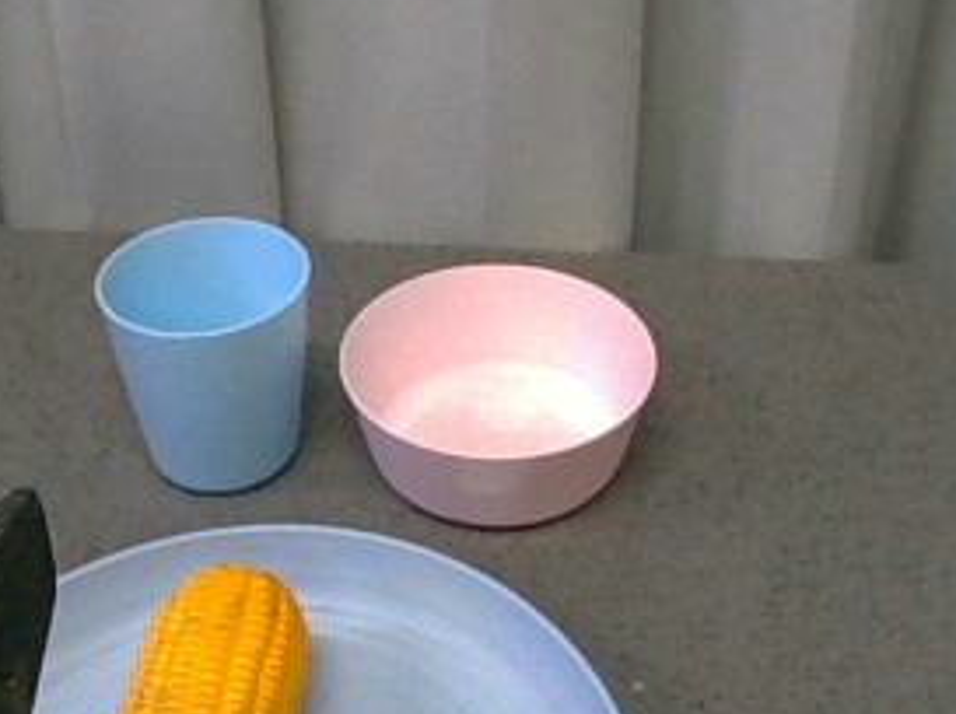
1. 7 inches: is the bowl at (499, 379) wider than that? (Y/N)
N
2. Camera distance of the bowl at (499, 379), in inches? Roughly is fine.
Close to 23 inches.
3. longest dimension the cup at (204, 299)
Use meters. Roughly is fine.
It's about 0.10 meters long.
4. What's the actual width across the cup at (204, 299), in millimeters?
Approximately 66 millimeters.
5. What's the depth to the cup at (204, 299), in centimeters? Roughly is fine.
It's about 55 centimeters away.
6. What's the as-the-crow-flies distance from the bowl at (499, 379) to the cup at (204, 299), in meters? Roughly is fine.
Close to 0.13 meters.
